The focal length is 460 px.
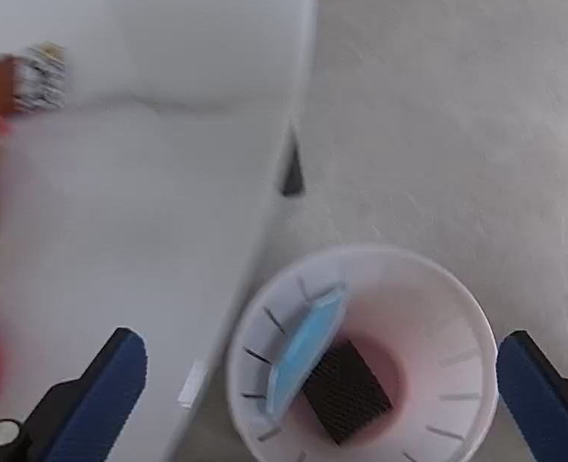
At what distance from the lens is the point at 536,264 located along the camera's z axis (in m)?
0.95

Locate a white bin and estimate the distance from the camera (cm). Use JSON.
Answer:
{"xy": [449, 327], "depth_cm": 45.2}

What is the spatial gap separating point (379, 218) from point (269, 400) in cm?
62.0

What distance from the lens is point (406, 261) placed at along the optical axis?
43.9 centimetres

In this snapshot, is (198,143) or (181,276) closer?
(181,276)

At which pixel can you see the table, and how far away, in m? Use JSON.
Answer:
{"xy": [148, 27], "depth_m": 0.282}

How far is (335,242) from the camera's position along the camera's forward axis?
3.270 ft

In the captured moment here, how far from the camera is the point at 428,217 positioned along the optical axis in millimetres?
1006

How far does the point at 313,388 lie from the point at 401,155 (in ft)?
2.22

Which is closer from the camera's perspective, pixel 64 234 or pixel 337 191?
pixel 64 234

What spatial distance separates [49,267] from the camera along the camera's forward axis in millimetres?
221

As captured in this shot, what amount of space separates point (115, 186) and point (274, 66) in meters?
0.12

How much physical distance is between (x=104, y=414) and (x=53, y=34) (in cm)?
30.2

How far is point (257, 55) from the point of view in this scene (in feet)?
0.87

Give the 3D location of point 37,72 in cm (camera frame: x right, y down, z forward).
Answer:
(-16.2, -10.1, 25.9)

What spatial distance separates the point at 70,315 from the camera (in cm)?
21.2

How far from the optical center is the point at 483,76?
1.16 metres

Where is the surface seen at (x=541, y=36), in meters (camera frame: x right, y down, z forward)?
(0.815, -0.623, 1.219)

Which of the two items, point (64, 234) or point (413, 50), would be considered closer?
point (64, 234)
